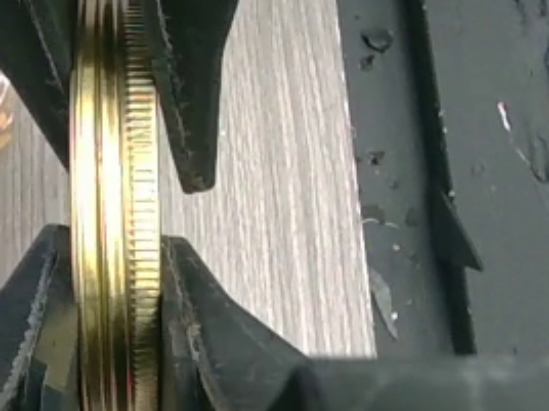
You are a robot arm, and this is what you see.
the gold lid at (x=115, y=172) distance from viewpoint: 10.9 cm
pixel (x=115, y=301) camera range: 11.0 cm
closer to camera (pixel (x=80, y=262) vs pixel (x=375, y=262)): pixel (x=80, y=262)
distance from the gold lid at (x=115, y=172) to pixel (x=375, y=262): 27.1 cm
pixel (x=29, y=328) or pixel (x=502, y=244) in front: pixel (x=29, y=328)
